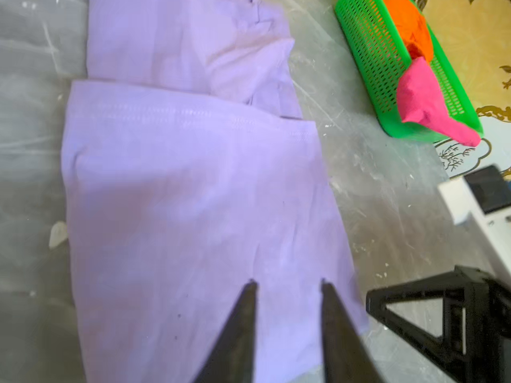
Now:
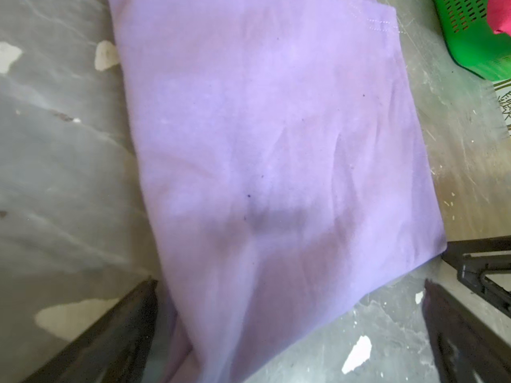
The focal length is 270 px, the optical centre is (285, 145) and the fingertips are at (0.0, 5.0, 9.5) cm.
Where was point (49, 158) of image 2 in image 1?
[9, 330]
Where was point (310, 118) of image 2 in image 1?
[229, 238]
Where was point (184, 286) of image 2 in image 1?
out of view
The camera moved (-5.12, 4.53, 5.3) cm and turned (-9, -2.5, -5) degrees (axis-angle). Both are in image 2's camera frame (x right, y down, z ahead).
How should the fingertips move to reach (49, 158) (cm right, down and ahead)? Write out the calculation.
Same point in image 1: (9, 330)
Lens distortion: small, but non-square pixels can throw off triangulation
Depth by eye: about 9.1 cm
Right of the camera = (x - centre x) * depth / focal length = (49 - 285) * 9.1 / 270 = -8.0 cm
Down from the camera = (y - centre y) * depth / focal length = (158 - 145) * 9.1 / 270 = 0.4 cm
Offset = (right, down, depth) - fingertips = (-8.0, 0.4, 9.1) - (0.0, 5.0, 9.5) = (-8.0, -4.6, -0.4) cm
Would closing now pinch that exact spot? no
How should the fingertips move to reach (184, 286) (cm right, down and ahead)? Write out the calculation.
Same point in image 1: out of view, so can't triangulate
Depth by eye: about 9.4 cm
Right of the camera: about -3.5 cm
Down from the camera: about 4.6 cm
Offset = (right, down, depth) - fingertips = (-3.5, 4.6, 9.4) - (0.0, 5.0, 9.5) = (-3.5, -0.4, -0.1) cm
Would closing now pinch that exact spot? maybe
